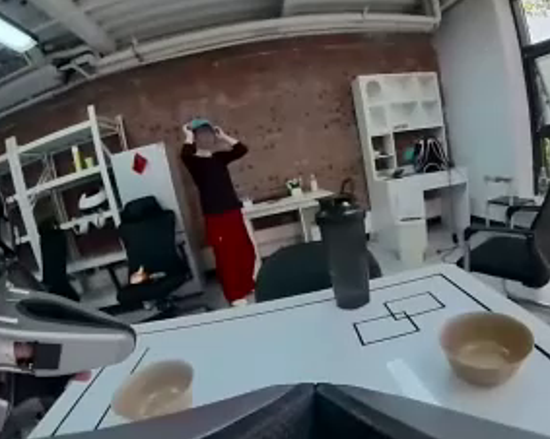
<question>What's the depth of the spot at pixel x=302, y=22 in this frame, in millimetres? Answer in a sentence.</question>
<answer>The camera is separated from the spot at pixel x=302, y=22 by 2673 mm.</answer>
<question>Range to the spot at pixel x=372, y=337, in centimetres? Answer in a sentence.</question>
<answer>The distance between the lens and the spot at pixel x=372, y=337 is 42.4 cm.</answer>
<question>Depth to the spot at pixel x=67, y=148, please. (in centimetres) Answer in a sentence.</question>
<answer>The spot at pixel x=67, y=148 appears at a camera distance of 295.4 cm.</answer>
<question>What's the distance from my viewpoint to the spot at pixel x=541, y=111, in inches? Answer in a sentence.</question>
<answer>The distance between the lens and the spot at pixel x=541, y=111 is 86.5 in.</answer>
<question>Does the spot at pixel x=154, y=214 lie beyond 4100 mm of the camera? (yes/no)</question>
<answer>no</answer>
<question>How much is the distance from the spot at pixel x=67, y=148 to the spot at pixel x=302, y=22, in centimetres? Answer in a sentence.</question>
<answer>The distance separating the spot at pixel x=67, y=148 and the spot at pixel x=302, y=22 is roughly 281.7 cm.</answer>
